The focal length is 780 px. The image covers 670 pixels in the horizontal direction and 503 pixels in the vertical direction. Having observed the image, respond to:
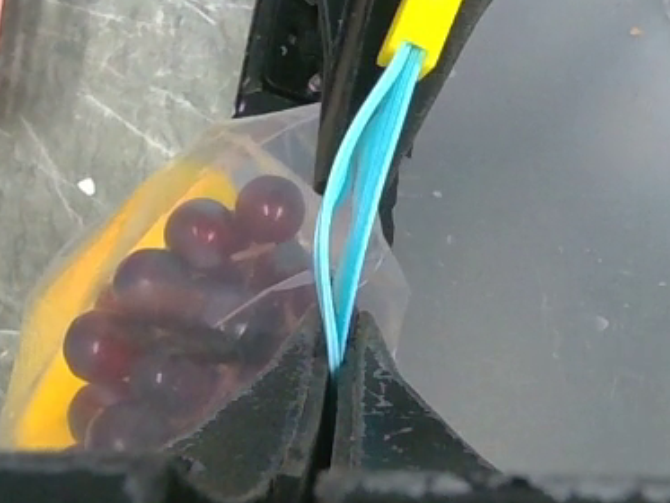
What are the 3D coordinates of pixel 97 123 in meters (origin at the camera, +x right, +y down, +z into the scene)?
(-0.139, -0.076, 0.463)

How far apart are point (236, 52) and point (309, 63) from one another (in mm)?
49

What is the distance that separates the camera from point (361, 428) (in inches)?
3.49

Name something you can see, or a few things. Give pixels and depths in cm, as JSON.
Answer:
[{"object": "teal zipper", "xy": [358, 185], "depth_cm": 13.1}]

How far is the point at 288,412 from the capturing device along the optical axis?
0.10 meters

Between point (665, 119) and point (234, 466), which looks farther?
point (665, 119)

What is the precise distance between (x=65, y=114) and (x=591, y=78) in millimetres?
422

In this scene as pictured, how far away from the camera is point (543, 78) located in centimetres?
61.7

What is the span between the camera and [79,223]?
1.436 feet

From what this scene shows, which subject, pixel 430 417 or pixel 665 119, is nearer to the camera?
pixel 430 417

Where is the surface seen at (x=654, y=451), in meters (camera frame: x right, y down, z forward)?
(0.225, 0.140, 0.534)

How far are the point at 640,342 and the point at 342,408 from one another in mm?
520

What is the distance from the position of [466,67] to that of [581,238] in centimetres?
15.7

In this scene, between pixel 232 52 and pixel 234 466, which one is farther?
pixel 232 52

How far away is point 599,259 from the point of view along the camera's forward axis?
574mm

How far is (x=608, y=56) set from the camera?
65.9 cm

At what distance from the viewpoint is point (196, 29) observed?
20.09 inches

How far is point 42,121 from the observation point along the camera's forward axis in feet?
1.48
